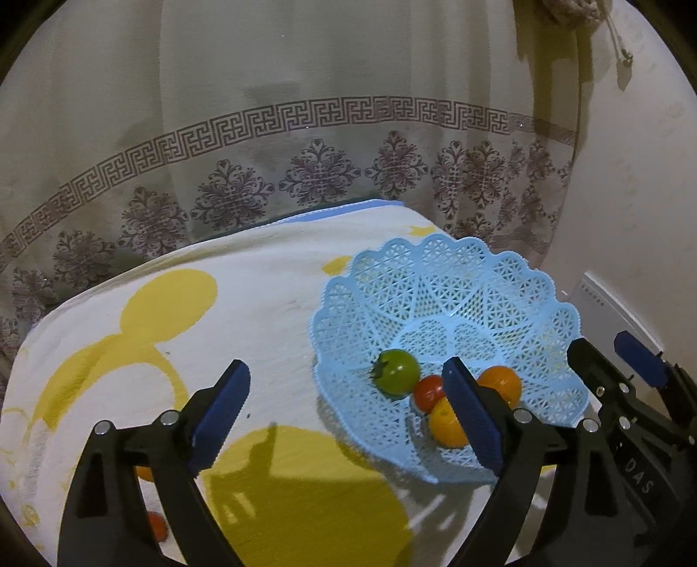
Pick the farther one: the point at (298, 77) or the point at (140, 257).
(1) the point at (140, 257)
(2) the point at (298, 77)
1

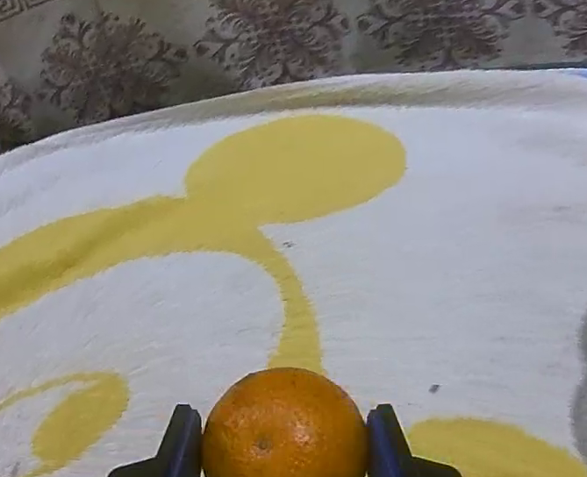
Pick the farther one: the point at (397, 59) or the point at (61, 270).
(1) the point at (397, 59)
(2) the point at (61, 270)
1

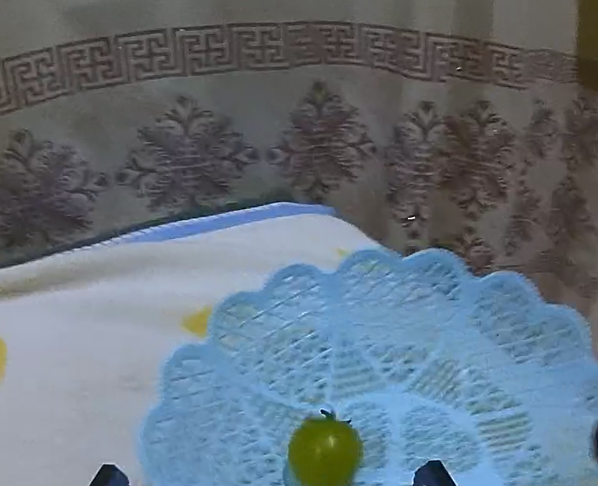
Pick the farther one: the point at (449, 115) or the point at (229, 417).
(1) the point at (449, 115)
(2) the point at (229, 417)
1

